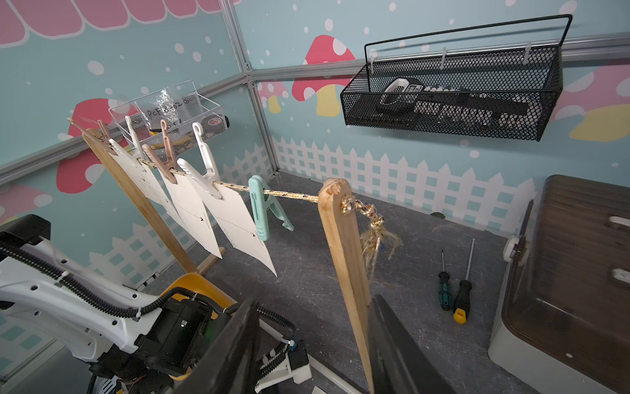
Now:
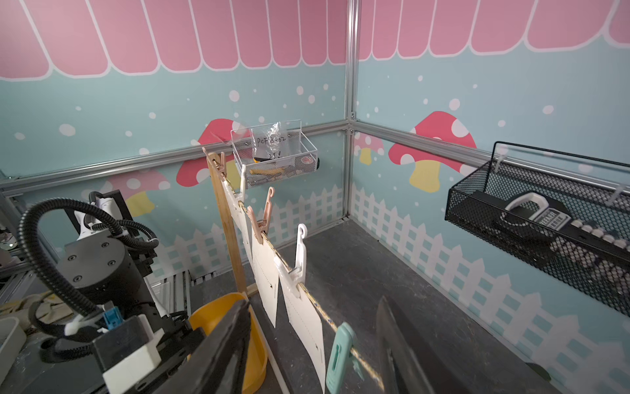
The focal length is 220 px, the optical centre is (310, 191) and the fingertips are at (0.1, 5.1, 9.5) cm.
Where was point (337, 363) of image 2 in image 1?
[257, 211]
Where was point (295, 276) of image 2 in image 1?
[208, 176]
